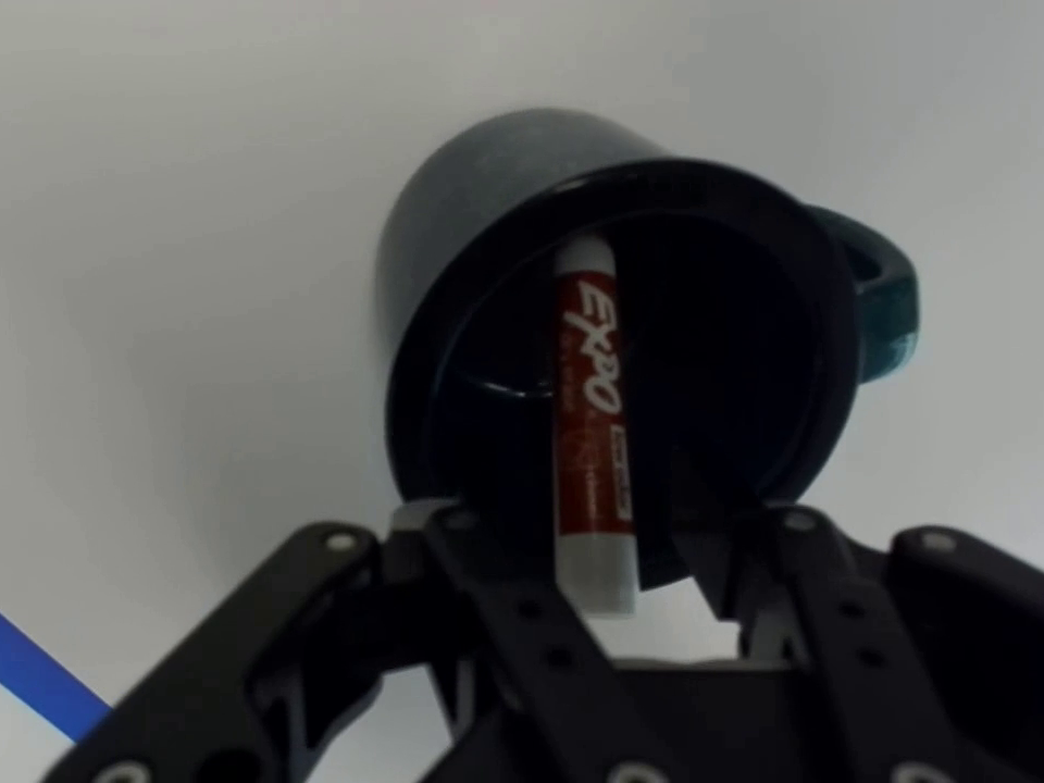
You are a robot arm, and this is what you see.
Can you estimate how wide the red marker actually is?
0.6 inches.
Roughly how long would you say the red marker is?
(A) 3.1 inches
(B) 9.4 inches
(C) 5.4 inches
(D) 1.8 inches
(A) 3.1 inches
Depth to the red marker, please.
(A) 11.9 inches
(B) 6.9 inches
(B) 6.9 inches
